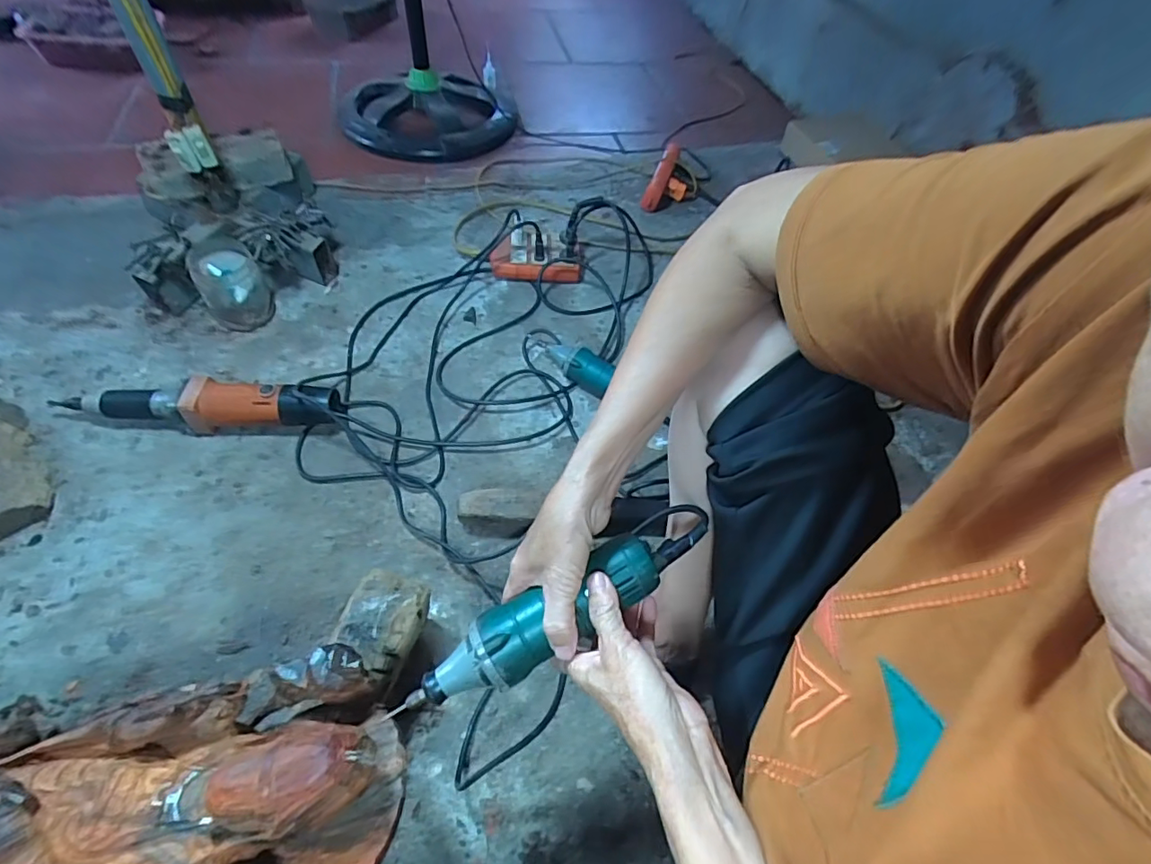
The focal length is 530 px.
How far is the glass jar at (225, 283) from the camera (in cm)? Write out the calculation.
Edges: (207, 238), (256, 329)
Actual size ≈ 17.4 cm
Apparent size = √((256 - 207)² + (329 - 238)²) = 103 px
Distance = focal length × actual size / apparent size = 530 × 17.4 / 103 = 89.5 cm
